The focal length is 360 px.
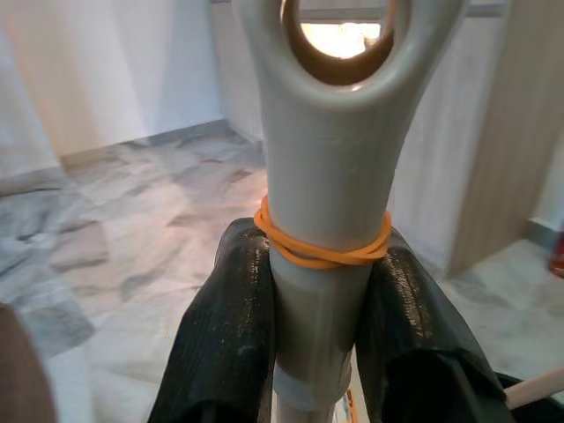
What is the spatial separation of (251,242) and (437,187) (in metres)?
1.096

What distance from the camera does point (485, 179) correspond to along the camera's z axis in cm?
101.4

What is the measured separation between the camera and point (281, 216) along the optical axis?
63 mm

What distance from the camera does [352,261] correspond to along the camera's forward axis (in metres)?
0.062

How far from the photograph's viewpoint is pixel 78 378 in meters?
0.935

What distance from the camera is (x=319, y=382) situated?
0.287ft

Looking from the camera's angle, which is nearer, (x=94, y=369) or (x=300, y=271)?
(x=300, y=271)

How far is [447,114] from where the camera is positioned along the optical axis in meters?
0.962

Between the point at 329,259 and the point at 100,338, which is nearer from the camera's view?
the point at 329,259

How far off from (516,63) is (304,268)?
1044 millimetres

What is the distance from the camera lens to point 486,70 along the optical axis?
2.784ft

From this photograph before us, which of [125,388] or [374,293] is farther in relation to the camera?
[125,388]

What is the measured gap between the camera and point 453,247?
1.097m

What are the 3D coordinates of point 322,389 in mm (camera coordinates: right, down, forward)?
(9, 45, 90)

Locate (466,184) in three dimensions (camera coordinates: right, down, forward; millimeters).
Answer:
(498, -73, 981)

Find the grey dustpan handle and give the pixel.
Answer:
[325, 177]

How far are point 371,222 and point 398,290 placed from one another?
0.054ft

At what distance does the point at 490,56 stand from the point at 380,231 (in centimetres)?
96.7
